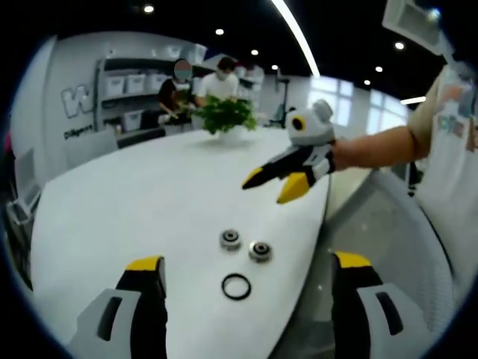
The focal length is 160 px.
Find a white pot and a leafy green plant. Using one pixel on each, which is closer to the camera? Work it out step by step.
White pot: pixel (231, 137), depth ≈ 93.1 cm
Leafy green plant: pixel (221, 115), depth ≈ 82.3 cm
Comparison: 82.3 < 93.1
Closer: leafy green plant
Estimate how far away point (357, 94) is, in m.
3.451
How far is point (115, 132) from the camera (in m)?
1.462
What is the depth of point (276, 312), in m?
0.174
